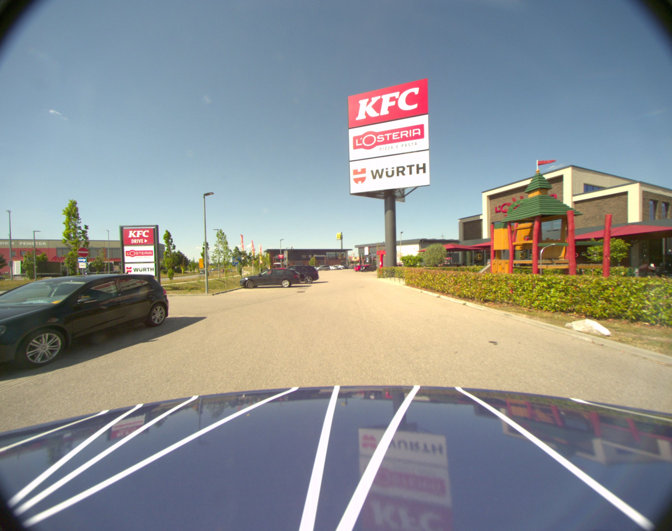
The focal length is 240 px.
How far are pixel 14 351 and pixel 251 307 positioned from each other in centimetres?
661

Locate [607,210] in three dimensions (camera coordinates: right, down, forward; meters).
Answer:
(21.32, -4.52, 18.62)

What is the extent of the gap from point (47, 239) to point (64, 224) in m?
91.1

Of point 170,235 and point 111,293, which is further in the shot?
point 170,235

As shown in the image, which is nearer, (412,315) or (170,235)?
(412,315)

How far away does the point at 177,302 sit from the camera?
11534 mm

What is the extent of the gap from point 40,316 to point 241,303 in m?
7.07

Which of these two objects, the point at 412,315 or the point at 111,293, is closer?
the point at 111,293

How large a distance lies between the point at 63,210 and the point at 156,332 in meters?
19.9

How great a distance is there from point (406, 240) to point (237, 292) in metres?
35.8

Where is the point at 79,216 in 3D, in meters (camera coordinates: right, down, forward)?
(-19.89, -4.00, 18.23)

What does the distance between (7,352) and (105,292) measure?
203 centimetres

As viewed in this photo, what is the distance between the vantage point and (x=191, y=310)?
31.1ft

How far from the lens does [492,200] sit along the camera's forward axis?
88.5 feet

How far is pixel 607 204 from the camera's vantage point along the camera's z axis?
18653 millimetres

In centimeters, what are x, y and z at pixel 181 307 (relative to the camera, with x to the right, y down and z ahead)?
(-681, 171, 1031)

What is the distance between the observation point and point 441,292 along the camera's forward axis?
34.5 ft

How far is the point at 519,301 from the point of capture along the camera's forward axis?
23.2ft

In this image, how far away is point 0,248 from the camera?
70.8 metres

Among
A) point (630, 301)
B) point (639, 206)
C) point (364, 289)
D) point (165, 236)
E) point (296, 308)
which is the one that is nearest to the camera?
point (630, 301)

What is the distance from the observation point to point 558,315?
6.23 m

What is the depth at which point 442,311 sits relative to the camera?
8.03 m

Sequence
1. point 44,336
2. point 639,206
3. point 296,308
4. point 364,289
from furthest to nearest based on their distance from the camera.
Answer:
1. point 639,206
2. point 364,289
3. point 296,308
4. point 44,336
